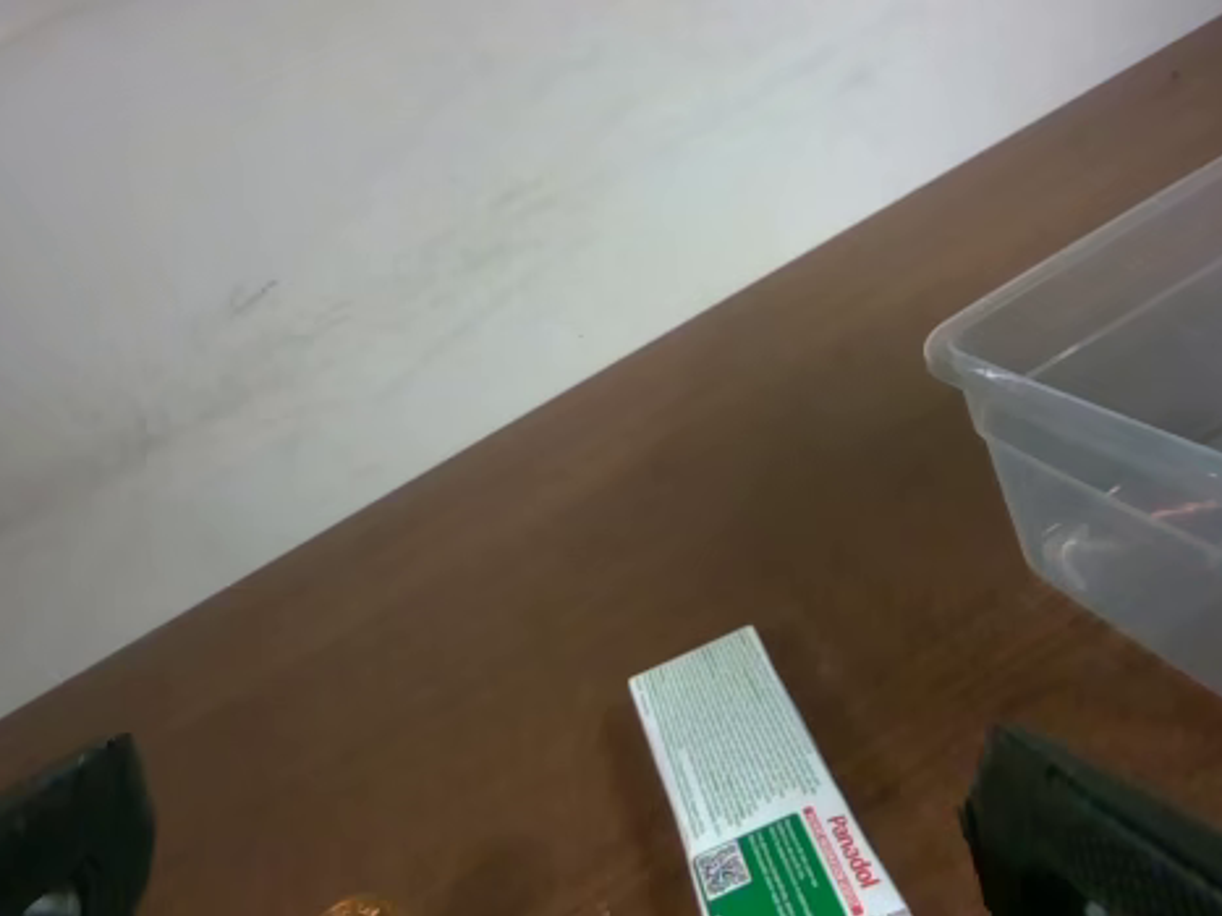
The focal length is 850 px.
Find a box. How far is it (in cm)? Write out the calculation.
Pixel: (788, 872)
Endpoints: (687, 853), (829, 782)
Apparent span = √((829 − 687)² + (853 − 782)²) = 159 px
True span ≈ 4.7 cm
Distance = focal length × true span / apparent span = 850 × 4.7 / 159 = 25.1 cm
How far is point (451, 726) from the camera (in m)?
0.392
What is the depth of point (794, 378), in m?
0.503
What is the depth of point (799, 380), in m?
0.499
